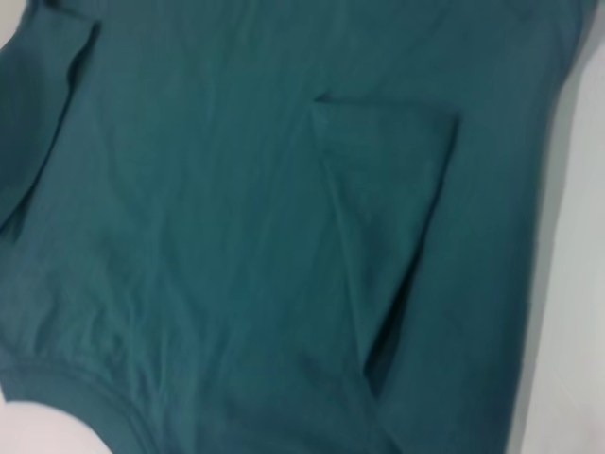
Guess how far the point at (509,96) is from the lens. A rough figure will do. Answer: 10 in.
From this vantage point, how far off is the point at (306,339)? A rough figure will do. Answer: 11 in.
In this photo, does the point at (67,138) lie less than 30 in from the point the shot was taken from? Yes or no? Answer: Yes.
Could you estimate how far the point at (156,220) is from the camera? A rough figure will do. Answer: 14 in.
